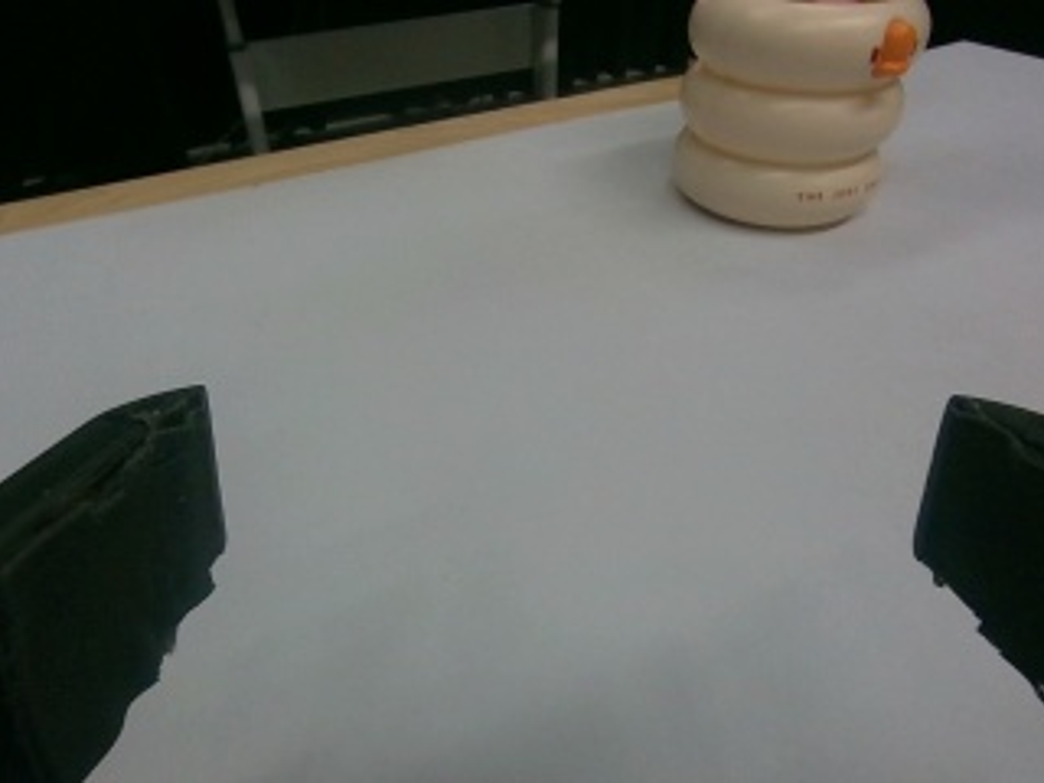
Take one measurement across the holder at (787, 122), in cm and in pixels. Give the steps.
Actual size ≈ 9.6 cm
Edge pixels: (683, 101), (897, 119)
Size in the image = √((897 - 683)² + (119 - 101)²) = 215 px
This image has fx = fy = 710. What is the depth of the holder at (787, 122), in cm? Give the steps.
Distance from the camera = focal length × actual size / size in the image = 710 × 9.6 / 215 = 31.7 cm
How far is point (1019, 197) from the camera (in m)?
0.37
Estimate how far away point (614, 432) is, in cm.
24.0
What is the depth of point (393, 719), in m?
0.17
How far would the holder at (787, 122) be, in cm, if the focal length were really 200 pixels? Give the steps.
Distance from the camera = focal length × actual size / size in the image = 200 × 9.6 / 215 = 8.9 cm
